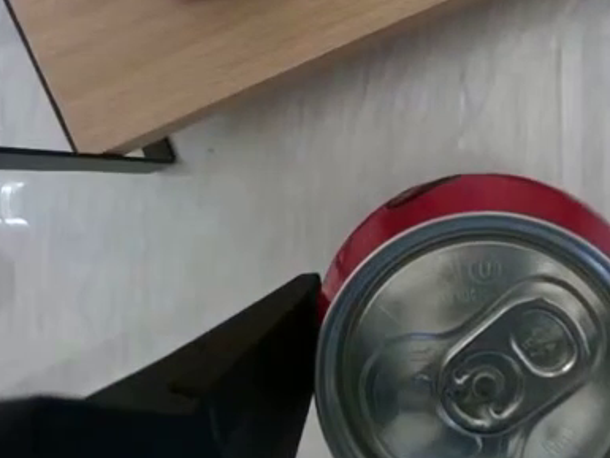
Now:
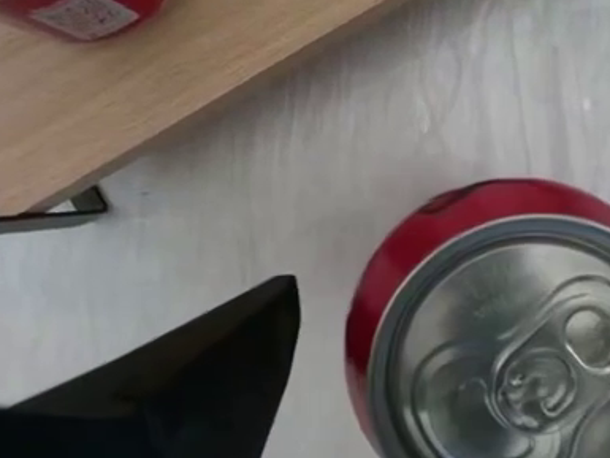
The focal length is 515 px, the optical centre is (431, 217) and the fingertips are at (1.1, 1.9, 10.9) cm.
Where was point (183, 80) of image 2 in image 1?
[274, 41]
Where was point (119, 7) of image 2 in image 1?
out of view
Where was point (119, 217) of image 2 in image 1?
[184, 171]
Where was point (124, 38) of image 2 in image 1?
out of view
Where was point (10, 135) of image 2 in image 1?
[102, 76]
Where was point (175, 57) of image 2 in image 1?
[270, 17]
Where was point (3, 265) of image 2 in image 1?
[74, 202]
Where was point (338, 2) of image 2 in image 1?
out of view
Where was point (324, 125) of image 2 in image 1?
[395, 102]
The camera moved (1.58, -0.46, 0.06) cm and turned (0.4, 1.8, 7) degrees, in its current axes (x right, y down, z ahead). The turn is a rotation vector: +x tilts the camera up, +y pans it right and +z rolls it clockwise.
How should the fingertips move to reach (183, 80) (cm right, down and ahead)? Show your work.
Match in image 1: (274, 41)
Lens distortion: small
With the camera's turn undone = (274, 41) rotated by (-0.4, -1.8, -7) degrees = (236, 65)
Parallax in x = 236 - 183 = 53 px
Pixels from centre = 236 - 431 = -195 px
Depth = (focal length · move right - pixels from centre · move ahead) / parallax = (515 · 1.58 - (-195) · 0.06) / 53 = (813.7 - (-11.7)) / 53 = 825.4 / 53 = 15.6 cm
Right of the camera = (x - centre x) · depth / focal length = (183 - 431) · 15.6 / 515 = -7.5 cm
Down from the camera = (y - centre y) · depth / focal length = (80 - 217) · 15.6 / 515 = -4.1 cm
Offset = (right, down, depth) - fingertips = (-7.5, -4.1, 15.6) - (1.1, 1.9, 10.9) = (-8.6, -6.0, 4.7) cm
Is that point where the fingertips would close? no
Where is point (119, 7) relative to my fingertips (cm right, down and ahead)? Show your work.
Match in image 1: out of view, so can't triangulate
Depth by eye ≈ 12.6 cm
Right of the camera = (x - centre x) · depth / focal length = (119 - 431) · 12.6 / 515 = -7.6 cm
Down from the camera = (y - centre y) · depth / focal length = (7 - 217) · 12.6 / 515 = -5.1 cm
Offset = (right, down, depth) - fingertips = (-7.6, -5.1, 12.6) - (1.1, 1.9, 10.9) = (-8.7, -7.0, 1.7) cm
Is that point where the fingertips would close? no
